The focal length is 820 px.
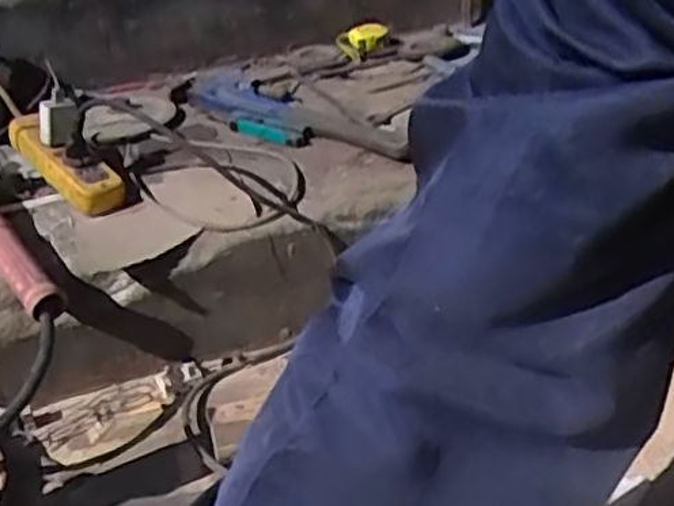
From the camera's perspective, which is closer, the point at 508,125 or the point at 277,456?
the point at 508,125

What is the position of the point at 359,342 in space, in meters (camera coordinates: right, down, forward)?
(0.009, 0.036, 0.328)

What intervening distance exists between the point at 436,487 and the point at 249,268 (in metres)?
0.580

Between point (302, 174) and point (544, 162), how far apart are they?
69.9 cm

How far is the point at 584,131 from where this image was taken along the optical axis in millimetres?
266

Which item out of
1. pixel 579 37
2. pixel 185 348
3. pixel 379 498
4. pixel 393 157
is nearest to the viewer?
pixel 579 37

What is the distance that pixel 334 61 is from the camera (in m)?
1.289

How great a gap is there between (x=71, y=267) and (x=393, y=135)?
0.425m

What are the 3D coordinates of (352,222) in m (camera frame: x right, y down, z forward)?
(0.018, -0.035, 0.938)

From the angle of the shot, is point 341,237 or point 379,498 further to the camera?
point 341,237

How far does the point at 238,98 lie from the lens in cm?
111.8

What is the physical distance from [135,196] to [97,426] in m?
0.262

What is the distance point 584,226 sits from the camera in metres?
0.272

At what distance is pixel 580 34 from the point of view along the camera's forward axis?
10.35 inches

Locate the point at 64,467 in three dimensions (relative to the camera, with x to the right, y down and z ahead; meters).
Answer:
(-0.268, 0.211, 0.793)

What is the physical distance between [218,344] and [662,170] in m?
0.696

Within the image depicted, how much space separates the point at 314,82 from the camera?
1.210m

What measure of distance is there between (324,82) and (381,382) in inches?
36.83

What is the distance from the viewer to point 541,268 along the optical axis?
282 millimetres

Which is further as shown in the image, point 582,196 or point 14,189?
point 14,189

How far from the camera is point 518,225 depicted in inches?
11.13

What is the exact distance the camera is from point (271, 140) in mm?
1061

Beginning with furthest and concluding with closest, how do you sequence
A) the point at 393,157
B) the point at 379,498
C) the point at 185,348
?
1. the point at 393,157
2. the point at 185,348
3. the point at 379,498
